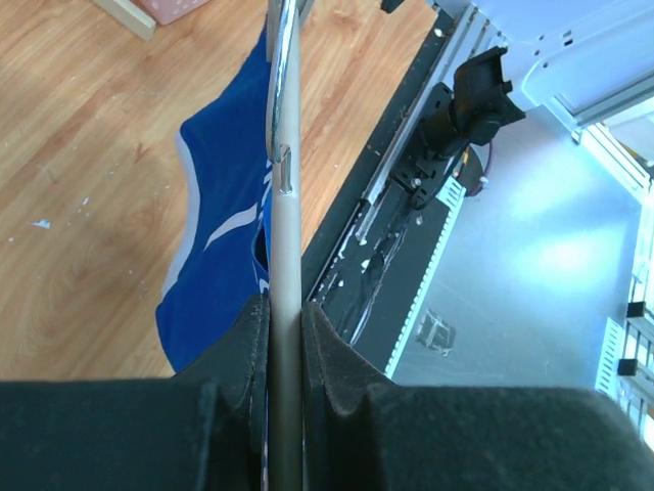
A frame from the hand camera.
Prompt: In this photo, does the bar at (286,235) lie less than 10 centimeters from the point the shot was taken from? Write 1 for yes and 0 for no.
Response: 0

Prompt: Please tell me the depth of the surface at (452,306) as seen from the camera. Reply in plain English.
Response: Its depth is about 58.6 centimeters.

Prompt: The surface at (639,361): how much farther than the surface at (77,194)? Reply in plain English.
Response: Estimated 33.7 centimeters.

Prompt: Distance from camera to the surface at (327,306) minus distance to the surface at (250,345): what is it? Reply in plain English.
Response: Looks like 40.0 centimeters.

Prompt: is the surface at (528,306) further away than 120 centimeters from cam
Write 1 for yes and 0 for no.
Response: 0

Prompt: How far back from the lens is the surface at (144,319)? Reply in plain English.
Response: 39.8 centimeters from the camera.

